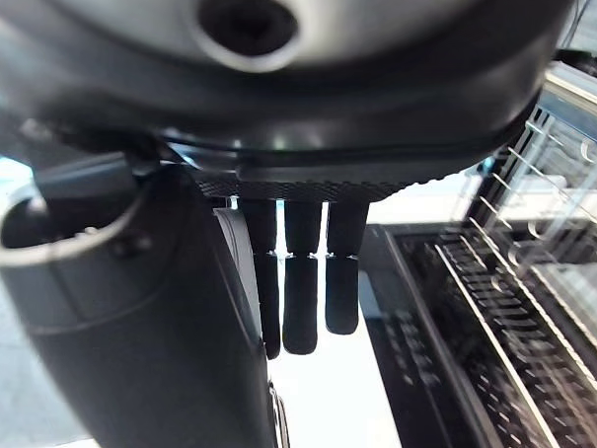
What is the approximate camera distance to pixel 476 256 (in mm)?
549

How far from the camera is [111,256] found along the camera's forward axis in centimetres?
4.6

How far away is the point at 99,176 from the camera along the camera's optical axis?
48 mm

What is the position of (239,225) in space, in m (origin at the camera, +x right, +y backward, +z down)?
(-0.020, -0.101, 0.001)

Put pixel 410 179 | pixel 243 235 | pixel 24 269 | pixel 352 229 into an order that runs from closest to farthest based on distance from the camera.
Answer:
1. pixel 24 269
2. pixel 410 179
3. pixel 243 235
4. pixel 352 229

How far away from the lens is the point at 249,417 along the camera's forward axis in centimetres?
6.8

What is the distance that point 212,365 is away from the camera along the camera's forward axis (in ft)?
0.193

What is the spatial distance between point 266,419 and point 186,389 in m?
0.030

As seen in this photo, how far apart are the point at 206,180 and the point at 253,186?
0.013 m

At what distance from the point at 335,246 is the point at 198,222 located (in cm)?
9.2

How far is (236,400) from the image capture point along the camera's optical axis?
0.064 meters

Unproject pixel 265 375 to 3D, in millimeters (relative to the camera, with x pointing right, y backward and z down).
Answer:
(-9, -77, 40)

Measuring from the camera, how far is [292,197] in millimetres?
83

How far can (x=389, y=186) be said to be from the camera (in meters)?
0.076

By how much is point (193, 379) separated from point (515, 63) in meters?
0.077

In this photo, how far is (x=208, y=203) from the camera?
6.2cm

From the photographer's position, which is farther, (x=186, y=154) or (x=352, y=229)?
(x=352, y=229)

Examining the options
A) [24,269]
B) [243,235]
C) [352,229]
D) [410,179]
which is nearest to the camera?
[24,269]

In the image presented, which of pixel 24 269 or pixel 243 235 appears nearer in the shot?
pixel 24 269

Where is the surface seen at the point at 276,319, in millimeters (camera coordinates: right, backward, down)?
(-11, -141, 46)

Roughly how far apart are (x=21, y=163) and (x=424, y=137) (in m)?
0.069

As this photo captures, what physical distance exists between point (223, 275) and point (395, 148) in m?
0.042

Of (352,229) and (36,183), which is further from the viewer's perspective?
(352,229)
